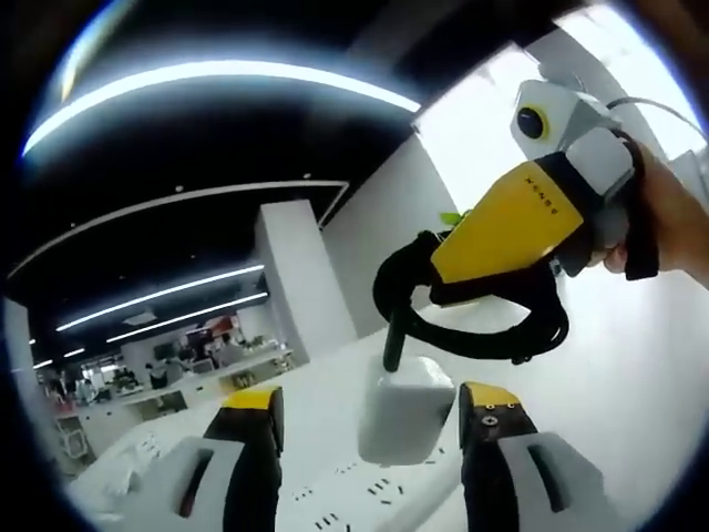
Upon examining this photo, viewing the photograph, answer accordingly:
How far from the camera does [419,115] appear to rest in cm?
213.5

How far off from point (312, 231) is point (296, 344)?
1.50m

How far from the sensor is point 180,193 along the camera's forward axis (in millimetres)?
1851

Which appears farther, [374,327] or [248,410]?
[374,327]

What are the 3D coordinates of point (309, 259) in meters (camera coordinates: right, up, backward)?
(-0.711, 0.230, -2.935)

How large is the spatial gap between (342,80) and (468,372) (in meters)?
1.96

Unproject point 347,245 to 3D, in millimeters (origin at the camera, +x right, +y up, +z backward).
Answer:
(-280, 504, -3623)

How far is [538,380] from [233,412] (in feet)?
0.92

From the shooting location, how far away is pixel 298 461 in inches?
8.40

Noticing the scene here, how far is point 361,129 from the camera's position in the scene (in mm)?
2281

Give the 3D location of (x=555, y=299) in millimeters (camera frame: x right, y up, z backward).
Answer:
(74, -9, -69)

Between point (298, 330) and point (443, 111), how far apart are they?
9.620 ft

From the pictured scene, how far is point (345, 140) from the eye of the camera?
7.843 feet

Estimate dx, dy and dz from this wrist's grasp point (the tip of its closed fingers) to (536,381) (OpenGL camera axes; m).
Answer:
(0.194, -0.065, -0.066)

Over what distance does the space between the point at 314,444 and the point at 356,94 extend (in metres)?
2.50

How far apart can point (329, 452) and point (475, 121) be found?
253.3cm

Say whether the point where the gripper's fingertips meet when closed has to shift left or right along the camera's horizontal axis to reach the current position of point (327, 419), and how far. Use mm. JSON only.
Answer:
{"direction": "left", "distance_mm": 59}

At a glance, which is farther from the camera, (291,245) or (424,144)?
(291,245)

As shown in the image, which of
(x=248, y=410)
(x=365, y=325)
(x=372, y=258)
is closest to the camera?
(x=248, y=410)

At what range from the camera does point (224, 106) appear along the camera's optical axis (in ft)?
4.39

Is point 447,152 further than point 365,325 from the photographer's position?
No

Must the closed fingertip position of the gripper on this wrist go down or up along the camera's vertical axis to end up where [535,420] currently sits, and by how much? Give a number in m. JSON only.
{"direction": "down", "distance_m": 0.075}

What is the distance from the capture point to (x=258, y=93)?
4.509 ft

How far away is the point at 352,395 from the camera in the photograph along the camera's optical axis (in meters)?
0.41

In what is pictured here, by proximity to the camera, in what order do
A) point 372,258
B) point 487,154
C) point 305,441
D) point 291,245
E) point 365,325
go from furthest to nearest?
point 365,325, point 372,258, point 291,245, point 487,154, point 305,441

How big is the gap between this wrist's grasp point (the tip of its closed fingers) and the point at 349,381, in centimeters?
42.3

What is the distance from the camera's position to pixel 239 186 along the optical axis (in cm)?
231.0
